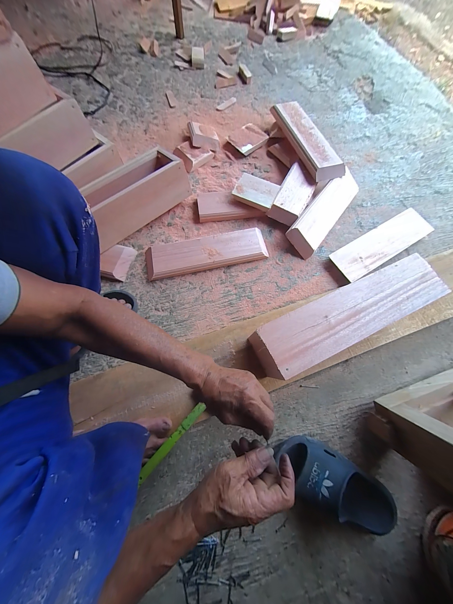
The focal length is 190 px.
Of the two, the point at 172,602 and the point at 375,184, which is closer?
the point at 172,602

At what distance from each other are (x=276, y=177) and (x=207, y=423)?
86.9cm

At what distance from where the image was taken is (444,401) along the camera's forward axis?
1.493ft

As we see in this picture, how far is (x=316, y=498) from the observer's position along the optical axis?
1.297 feet

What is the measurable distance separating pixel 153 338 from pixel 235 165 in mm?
772

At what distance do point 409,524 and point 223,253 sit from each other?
799 mm

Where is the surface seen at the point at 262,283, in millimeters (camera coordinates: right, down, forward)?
(115, -60, 604)

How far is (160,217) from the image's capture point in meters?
0.665

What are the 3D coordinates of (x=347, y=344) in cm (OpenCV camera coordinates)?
(24.0, 8.4, 37.8)

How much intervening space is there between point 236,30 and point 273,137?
969mm

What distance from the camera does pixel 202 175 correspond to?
73.9 cm

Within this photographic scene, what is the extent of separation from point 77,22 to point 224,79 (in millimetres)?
886

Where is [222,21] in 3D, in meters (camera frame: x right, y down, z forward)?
(-0.025, -1.660, 1.129)

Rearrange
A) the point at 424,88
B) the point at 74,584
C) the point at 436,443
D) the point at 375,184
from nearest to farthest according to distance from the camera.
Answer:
1. the point at 74,584
2. the point at 436,443
3. the point at 375,184
4. the point at 424,88

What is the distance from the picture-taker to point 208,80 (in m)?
0.891

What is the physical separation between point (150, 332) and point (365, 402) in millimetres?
575

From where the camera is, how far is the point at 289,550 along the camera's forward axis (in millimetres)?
412

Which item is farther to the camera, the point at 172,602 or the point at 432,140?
the point at 432,140

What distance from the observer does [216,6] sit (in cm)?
111.3

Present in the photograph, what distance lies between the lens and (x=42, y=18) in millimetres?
1020

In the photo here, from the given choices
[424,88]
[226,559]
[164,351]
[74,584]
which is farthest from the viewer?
[424,88]

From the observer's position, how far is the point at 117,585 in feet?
0.695

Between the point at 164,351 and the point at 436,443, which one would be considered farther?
the point at 436,443
